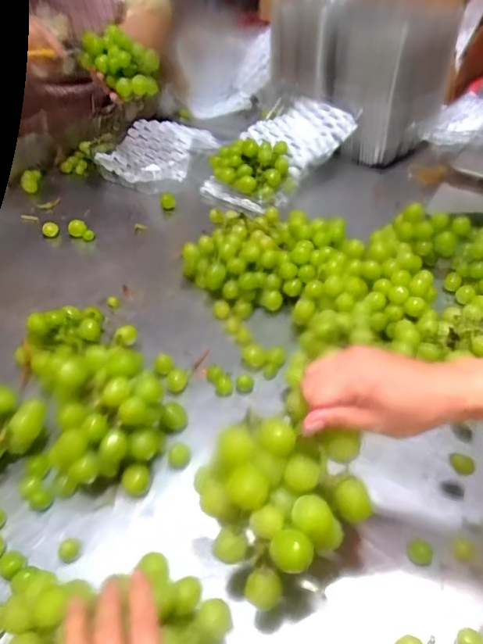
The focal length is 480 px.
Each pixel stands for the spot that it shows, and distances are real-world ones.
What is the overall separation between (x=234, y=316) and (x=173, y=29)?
75.1 cm

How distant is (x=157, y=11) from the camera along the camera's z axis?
1000mm

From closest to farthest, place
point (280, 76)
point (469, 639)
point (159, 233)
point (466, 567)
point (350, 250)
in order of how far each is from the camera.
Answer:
point (469, 639)
point (466, 567)
point (350, 250)
point (159, 233)
point (280, 76)

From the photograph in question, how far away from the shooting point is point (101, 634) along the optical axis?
312 mm

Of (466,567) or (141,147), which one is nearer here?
(466,567)

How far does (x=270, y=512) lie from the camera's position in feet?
1.10

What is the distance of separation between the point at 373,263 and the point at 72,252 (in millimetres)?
501

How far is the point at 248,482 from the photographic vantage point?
333 millimetres

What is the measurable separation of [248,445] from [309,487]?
0.06 meters

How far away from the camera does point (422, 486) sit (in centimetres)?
47.1

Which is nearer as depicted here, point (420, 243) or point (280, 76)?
point (420, 243)

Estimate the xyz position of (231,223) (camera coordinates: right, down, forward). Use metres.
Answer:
(-0.015, -0.151, 0.727)

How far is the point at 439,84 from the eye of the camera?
43.56 inches

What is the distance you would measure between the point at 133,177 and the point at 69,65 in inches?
8.75

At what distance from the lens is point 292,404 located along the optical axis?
37.4 centimetres

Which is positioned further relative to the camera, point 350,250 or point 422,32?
point 422,32

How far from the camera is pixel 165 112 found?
4.439 feet

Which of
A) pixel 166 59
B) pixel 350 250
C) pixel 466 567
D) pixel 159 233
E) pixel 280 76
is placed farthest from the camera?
pixel 166 59

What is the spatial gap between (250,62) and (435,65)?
0.43m

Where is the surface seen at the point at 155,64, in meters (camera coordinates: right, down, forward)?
(-0.150, -0.448, 0.827)

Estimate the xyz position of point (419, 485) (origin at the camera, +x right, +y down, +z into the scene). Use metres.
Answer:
(0.176, 0.162, 0.471)

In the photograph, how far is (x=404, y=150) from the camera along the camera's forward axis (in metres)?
0.95

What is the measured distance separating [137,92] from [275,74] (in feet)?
1.00
